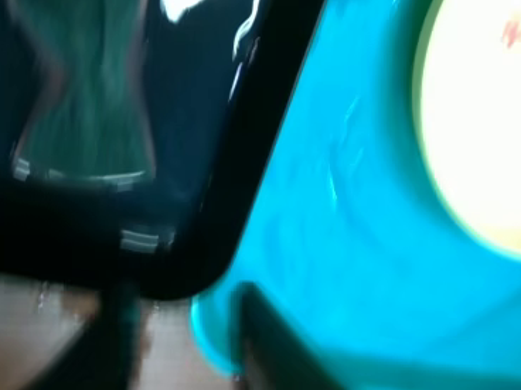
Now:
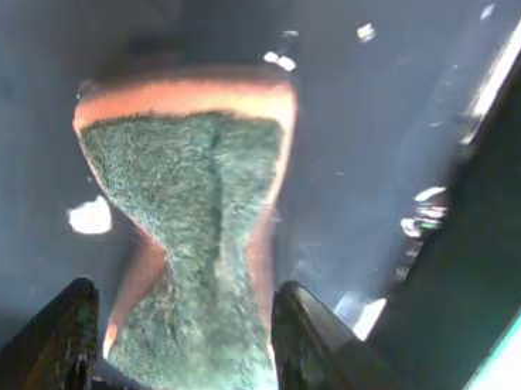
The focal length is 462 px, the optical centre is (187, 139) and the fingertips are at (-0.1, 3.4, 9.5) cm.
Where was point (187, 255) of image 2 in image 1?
[81, 48]
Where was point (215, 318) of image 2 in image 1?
[103, 110]
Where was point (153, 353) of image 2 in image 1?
[57, 142]
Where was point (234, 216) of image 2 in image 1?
[114, 22]
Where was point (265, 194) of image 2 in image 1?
[135, 5]
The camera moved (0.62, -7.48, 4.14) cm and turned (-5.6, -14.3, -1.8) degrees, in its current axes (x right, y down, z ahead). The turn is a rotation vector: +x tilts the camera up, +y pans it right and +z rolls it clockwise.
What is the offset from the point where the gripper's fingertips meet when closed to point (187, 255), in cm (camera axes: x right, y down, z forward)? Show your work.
Same point in image 1: (81, 48)
Lens distortion: small
With the camera's turn undone = (81, 48) rotated by (5.6, 14.3, 1.8) degrees = (201, 1)
Shift in y = 1 − 255 = -254 px
Pixels from centre = 1 − 139 = -138 px
Depth = (focal length × move down − pixels from centre × move ahead) ÷ shift = (462 × (-7.48) − (-138) × 4.14) ÷ (-254) = (-3455.76 − (-571.32)) ÷ (-254) = -2884.44 ÷ (-254) = 11.4 cm
Right of the camera = (x − centre x) × depth ÷ focal length = (187 − 187) × 11.4 ÷ 462 = 0.0 cm
Down from the camera = (y − centre y) × depth ÷ focal length = (255 − 139) × 11.4 ÷ 462 = 2.9 cm
Offset = (right, down, depth) − fingertips = (0.0, 2.9, 11.4) − (-0.1, 3.4, 9.5) = (0.1, -0.5, 1.9) cm
Between the fingers? no
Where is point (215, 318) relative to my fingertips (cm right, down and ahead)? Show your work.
Same point in image 1: (103, 110)
Lens distortion: small
With the camera's turn undone = (103, 110) rotated by (5.6, 14.3, 1.8) degrees = (221, 64)
Shift in y = 64 − 318 = -254 px
Pixels from centre = 64 − 139 = -75 px
Depth = (focal length × move down − pixels from centre × move ahead) ÷ shift = (462 × (-7.48) − (-75) × 4.14) ÷ (-254) = (-3455.76 − (-310.5)) ÷ (-254) = -3145.26 ÷ (-254) = 12.4 cm
Right of the camera = (x − centre x) × depth ÷ focal length = (215 − 187) × 12.4 ÷ 462 = 0.8 cm
Down from the camera = (y − centre y) × depth ÷ focal length = (318 − 139) × 12.4 ÷ 462 = 4.8 cm
Offset = (right, down, depth) − fingertips = (0.8, 4.8, 12.4) − (-0.1, 3.4, 9.5) = (0.9, 1.4, 2.9) cm
Between the fingers? no
